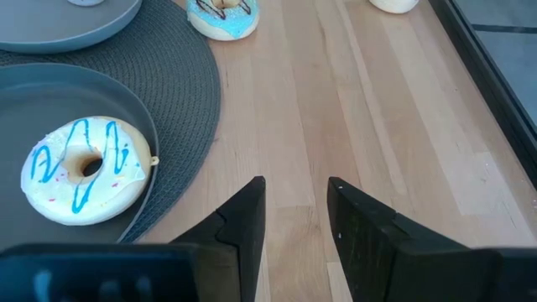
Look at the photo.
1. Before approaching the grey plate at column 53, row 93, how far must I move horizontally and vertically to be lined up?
Left 21cm; up 2cm.
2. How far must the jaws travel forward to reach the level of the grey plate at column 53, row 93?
15cm.
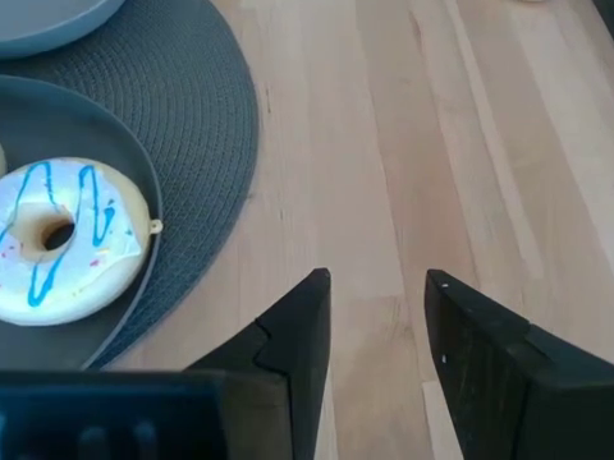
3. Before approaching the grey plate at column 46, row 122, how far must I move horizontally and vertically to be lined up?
Left 18cm; up 3cm.
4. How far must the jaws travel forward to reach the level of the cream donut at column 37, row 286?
6cm.
